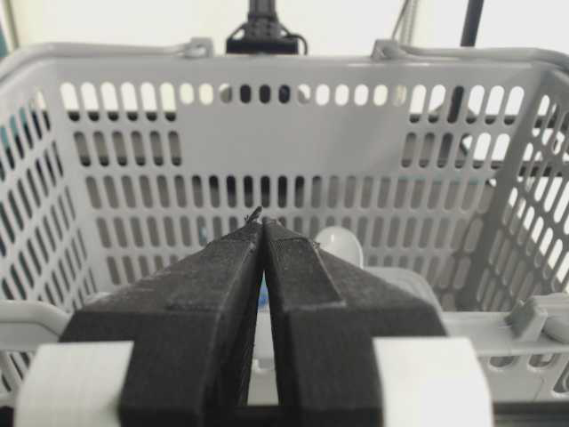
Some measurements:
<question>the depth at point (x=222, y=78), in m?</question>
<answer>Approximately 0.412 meters</answer>
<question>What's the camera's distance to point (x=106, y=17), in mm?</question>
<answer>Approximately 1089 millimeters</answer>
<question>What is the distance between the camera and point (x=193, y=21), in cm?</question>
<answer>Approximately 108.3 centimeters</answer>
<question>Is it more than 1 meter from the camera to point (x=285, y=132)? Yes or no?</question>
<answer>No</answer>
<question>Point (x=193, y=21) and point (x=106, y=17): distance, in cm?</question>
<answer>Approximately 17.0 centimeters</answer>
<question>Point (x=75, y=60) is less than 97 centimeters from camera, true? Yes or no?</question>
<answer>Yes</answer>
